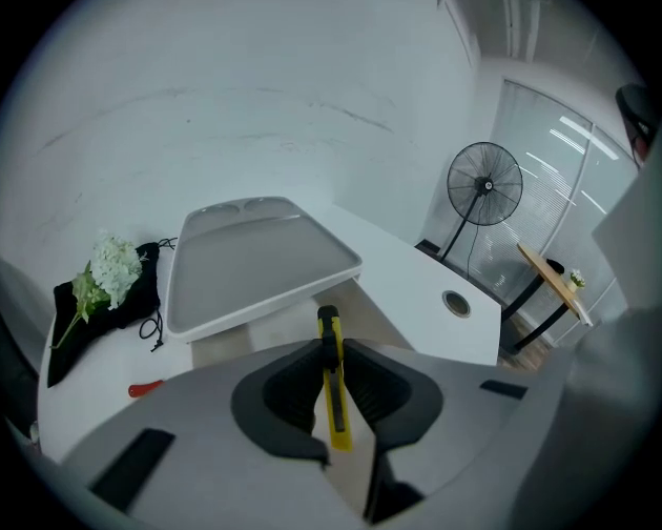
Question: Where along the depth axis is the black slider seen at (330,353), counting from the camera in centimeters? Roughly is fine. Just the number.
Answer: 10

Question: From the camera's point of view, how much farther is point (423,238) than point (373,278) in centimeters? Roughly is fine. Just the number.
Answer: 175

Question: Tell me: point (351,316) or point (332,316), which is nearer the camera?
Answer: point (332,316)

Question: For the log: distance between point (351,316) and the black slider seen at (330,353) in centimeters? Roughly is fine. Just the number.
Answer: 10

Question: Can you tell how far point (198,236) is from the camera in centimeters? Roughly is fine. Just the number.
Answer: 18

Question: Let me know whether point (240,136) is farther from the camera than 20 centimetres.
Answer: yes

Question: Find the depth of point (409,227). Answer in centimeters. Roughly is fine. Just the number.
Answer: 135

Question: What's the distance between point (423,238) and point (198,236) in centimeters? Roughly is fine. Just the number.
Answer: 242

